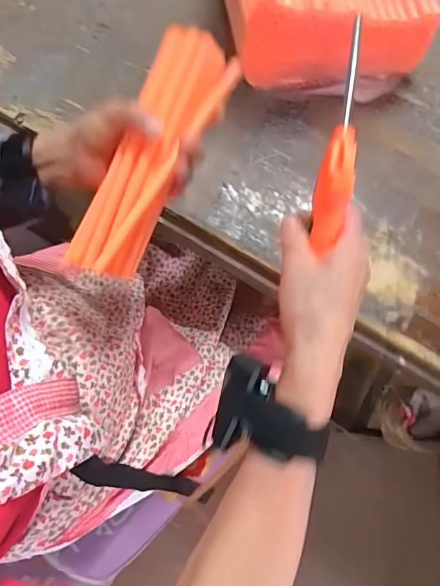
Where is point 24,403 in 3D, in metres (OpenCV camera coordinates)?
(-0.116, 0.065, 0.251)

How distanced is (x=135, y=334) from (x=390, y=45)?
427 millimetres

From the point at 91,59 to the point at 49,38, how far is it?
6.5cm

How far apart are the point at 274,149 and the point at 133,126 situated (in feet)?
0.71

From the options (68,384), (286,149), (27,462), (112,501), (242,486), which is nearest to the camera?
(27,462)

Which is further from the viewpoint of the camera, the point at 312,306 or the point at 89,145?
the point at 89,145

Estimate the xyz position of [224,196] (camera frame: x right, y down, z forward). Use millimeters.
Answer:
(5, -109, 481)

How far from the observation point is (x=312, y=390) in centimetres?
27.0

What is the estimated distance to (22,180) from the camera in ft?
1.22

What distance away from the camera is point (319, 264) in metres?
0.29

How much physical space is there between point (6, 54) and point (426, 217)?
1.775ft

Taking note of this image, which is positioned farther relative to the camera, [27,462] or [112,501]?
[112,501]

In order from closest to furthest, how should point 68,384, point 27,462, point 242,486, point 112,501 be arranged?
point 27,462
point 242,486
point 68,384
point 112,501

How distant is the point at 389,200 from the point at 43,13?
19.60 inches

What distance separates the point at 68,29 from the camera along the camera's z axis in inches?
21.46

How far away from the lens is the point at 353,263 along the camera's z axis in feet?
0.97

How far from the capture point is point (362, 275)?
0.970 feet

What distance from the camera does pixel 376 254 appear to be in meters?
0.46

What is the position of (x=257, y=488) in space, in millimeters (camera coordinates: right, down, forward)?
(24, 123, 268)

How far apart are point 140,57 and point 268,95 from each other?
0.553ft

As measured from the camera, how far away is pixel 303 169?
0.50 m

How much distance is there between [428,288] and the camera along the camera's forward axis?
44.8 cm

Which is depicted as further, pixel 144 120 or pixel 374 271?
pixel 374 271
